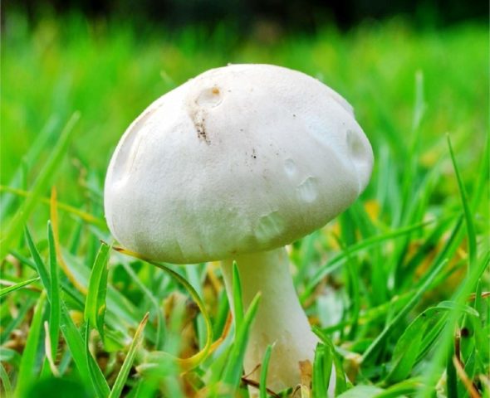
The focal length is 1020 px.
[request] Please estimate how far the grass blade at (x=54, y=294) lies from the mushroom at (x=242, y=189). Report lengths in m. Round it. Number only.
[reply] 0.05
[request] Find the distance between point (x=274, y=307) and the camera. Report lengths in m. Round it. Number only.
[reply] 0.26
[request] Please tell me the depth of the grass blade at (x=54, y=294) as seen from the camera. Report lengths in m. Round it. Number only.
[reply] 0.24
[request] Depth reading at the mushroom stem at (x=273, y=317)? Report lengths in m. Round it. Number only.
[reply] 0.26
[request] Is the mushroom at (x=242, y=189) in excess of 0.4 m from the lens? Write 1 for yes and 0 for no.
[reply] 0
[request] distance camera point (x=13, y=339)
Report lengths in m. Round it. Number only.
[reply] 0.29
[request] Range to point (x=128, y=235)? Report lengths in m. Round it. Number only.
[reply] 0.24
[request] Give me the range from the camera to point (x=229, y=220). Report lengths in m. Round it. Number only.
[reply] 0.22
